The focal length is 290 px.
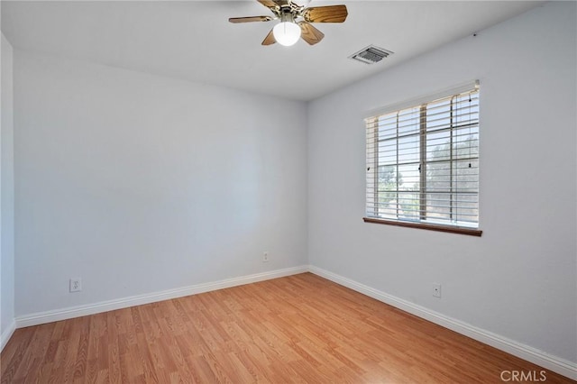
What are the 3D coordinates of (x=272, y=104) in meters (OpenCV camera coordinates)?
(-0.22, -1.24, 4.10)

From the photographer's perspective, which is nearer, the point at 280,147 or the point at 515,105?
the point at 515,105

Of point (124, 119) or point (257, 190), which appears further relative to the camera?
point (257, 190)

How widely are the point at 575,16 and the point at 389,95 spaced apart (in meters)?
1.49

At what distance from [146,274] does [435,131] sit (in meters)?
3.36

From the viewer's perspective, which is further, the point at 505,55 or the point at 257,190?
the point at 257,190

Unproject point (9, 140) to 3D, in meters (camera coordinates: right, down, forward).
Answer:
(-2.41, -0.45, 2.50)

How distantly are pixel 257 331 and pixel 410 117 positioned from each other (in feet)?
8.40

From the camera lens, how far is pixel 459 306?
253cm

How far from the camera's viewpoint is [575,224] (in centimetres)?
191

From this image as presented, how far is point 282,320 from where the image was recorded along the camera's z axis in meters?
2.79

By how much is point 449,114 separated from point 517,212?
39.8 inches

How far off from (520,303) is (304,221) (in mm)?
2730

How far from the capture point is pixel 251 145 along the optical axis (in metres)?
3.92

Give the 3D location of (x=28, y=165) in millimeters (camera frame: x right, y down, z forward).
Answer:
(-2406, -246, 2680)

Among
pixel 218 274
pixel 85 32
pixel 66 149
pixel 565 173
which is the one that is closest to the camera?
pixel 565 173

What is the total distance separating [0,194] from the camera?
228 cm

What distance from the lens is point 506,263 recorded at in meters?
2.24

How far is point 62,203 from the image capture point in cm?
282

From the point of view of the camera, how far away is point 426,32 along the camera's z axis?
239 cm

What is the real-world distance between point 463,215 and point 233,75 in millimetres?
2765

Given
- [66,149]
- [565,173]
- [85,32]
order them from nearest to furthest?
1. [565,173]
2. [85,32]
3. [66,149]

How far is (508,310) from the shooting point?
7.29ft
